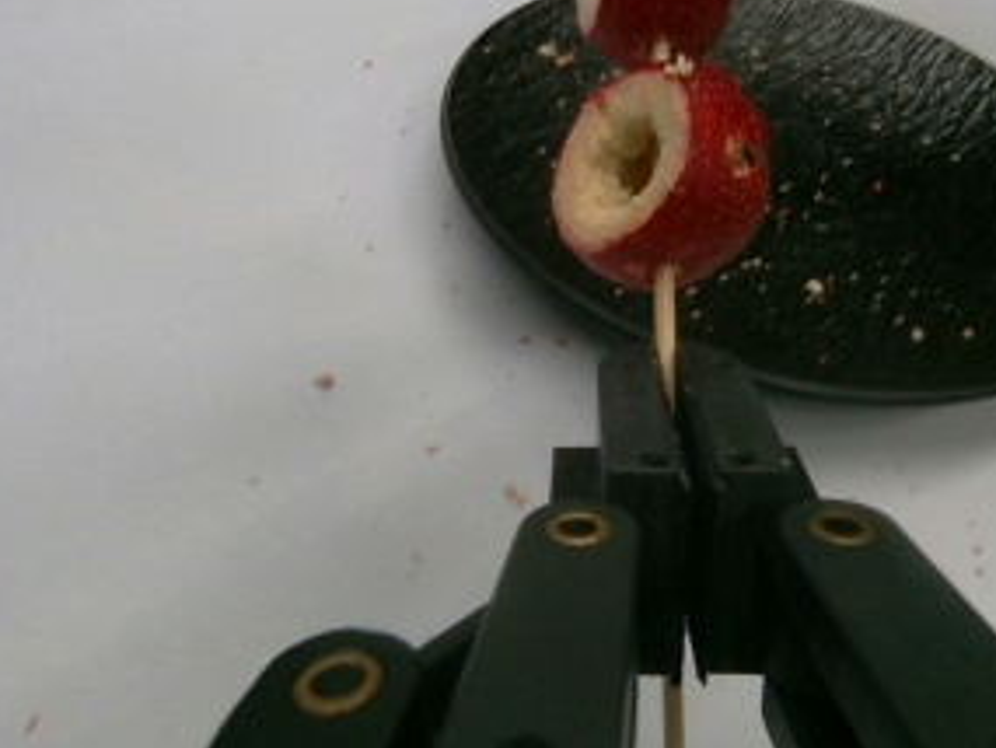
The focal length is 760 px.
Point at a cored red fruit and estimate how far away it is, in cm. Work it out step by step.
Location: (662, 183)
Edge pixels: (660, 68), (660, 263)
Apparent size = 263 - 68 = 195 px
Actual size ≈ 2.1 cm
Distance from the camera = focal length * actual size / apparent size = 760 * 2.1 / 195 = 8.2 cm
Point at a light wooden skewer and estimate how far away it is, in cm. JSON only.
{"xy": [665, 270], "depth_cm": 8.9}
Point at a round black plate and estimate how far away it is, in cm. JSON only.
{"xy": [927, 284], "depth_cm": 21.1}
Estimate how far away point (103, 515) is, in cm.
15.3
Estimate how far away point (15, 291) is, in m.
0.187
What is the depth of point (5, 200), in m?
0.208
